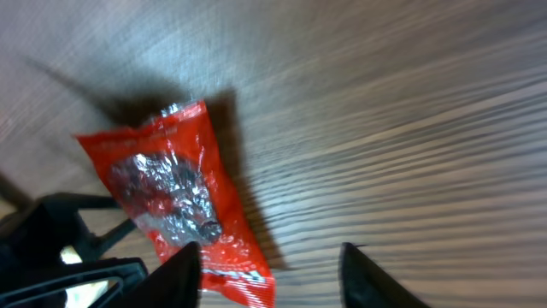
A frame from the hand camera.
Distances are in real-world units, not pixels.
Now find how far the spot at (422,260) is from the spot at (273,172). Say it as you would aloud.
Answer:
Eleven centimetres
Now find how far the spot at (275,73) is from the spot at (498,86). Say it as you would aloud.
Answer:
Ten centimetres
Now find how far the spot at (128,239) is from the spot at (255,40). Say it as you would aloud.
Answer:
Twenty-five centimetres
